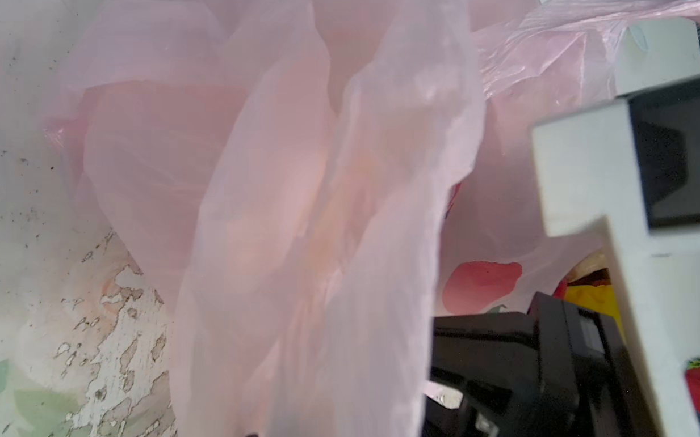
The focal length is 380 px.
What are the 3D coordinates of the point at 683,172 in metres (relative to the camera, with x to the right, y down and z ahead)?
(0.064, -0.008, 0.090)

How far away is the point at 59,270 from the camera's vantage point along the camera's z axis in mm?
179

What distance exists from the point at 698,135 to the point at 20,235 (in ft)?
0.830

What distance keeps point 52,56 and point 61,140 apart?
48mm

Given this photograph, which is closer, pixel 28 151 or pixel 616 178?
pixel 616 178

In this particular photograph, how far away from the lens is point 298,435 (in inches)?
2.98

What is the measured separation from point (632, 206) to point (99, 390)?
227 millimetres

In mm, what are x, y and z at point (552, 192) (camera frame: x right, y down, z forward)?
(40, -5, 88)

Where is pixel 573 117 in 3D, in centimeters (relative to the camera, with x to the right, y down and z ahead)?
(4.5, -1.9, 9.0)

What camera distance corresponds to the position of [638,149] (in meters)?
0.089

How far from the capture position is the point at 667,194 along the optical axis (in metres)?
0.089

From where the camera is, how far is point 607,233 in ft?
0.290

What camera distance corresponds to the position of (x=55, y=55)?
194 millimetres

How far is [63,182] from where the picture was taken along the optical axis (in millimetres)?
186

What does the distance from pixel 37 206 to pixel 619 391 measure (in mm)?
249

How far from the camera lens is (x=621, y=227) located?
87 mm

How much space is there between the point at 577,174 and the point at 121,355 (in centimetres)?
21.3

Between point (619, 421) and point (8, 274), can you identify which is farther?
point (8, 274)

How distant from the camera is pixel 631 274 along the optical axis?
0.089 meters

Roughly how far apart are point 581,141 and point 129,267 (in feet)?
0.683
